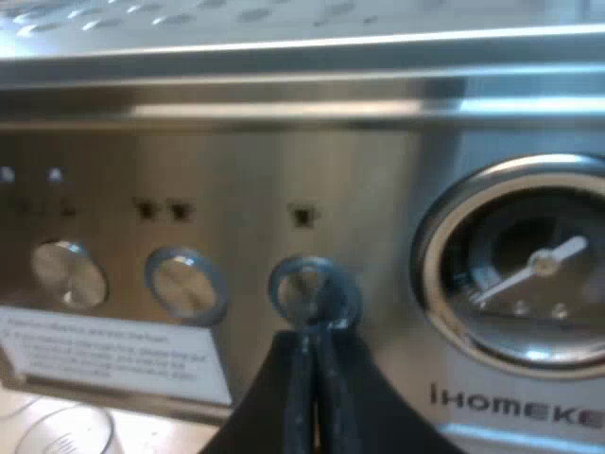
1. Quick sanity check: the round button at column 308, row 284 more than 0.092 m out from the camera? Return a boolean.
True
